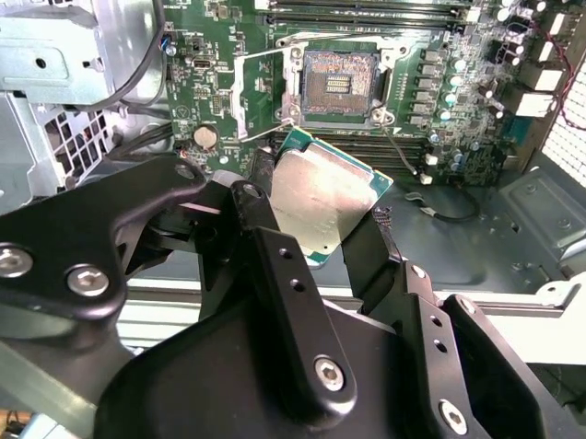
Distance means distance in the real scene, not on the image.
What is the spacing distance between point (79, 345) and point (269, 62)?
27.1 cm

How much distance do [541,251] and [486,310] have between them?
2.30 inches

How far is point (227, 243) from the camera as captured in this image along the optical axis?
0.109m

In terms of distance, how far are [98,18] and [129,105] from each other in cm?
7.0

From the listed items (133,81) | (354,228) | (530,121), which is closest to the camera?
(354,228)

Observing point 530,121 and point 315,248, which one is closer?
point 315,248

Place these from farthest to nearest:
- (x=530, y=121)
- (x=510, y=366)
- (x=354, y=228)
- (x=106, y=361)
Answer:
(x=530, y=121)
(x=354, y=228)
(x=510, y=366)
(x=106, y=361)

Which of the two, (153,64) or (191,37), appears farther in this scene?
(153,64)

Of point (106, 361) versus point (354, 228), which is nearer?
point (106, 361)

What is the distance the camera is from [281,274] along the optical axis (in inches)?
3.17

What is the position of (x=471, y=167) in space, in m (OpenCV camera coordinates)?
(0.167, -0.048, 0.340)

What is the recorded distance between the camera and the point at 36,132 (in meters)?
0.243

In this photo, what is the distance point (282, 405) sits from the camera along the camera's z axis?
62mm

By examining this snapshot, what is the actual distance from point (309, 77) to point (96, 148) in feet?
0.631

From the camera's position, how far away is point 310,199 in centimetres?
14.6

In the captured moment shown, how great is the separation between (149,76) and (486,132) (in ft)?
0.974

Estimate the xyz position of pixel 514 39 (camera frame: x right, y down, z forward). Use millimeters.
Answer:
(167, -136, 272)

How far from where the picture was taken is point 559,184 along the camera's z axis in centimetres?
26.6

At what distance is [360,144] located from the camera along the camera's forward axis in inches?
12.86

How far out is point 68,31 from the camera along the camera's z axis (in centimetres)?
20.4

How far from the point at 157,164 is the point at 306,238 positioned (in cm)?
7.5

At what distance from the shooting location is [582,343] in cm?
25.2

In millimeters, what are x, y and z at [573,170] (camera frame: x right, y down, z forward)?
(198, -34, 255)
